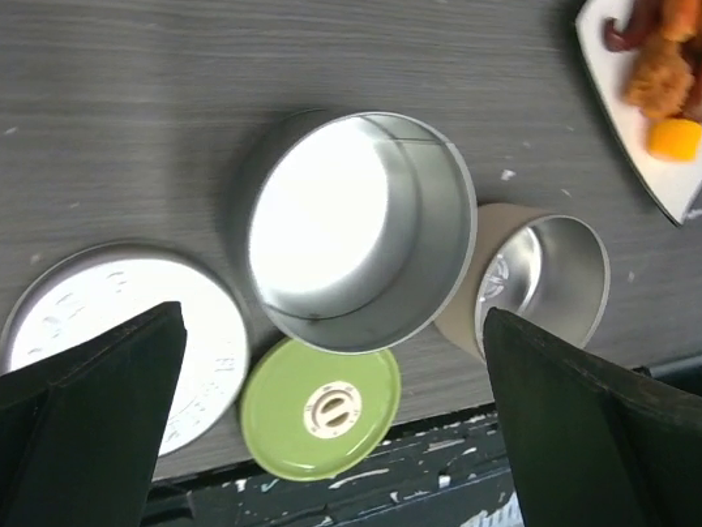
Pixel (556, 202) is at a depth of forty-one centimetres.
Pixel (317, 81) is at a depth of thirty centimetres.
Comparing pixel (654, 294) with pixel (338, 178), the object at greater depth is pixel (654, 294).
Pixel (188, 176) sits twenty-nine centimetres from the camera.
